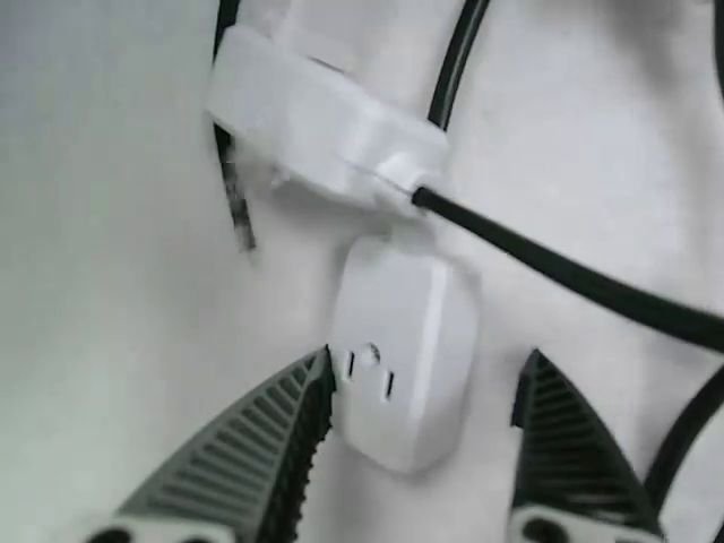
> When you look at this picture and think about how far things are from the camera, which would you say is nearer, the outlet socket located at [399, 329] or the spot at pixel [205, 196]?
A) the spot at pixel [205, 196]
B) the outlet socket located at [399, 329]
B)
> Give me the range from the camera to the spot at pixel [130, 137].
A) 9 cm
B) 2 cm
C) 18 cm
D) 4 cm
C)
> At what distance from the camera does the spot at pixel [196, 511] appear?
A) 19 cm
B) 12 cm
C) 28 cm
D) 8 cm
D)
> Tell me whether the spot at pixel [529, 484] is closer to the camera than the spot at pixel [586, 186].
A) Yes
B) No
A)
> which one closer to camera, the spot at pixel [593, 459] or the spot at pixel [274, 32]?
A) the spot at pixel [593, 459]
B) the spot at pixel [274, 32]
A)
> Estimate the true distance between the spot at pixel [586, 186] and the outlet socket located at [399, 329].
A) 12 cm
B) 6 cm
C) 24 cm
B)
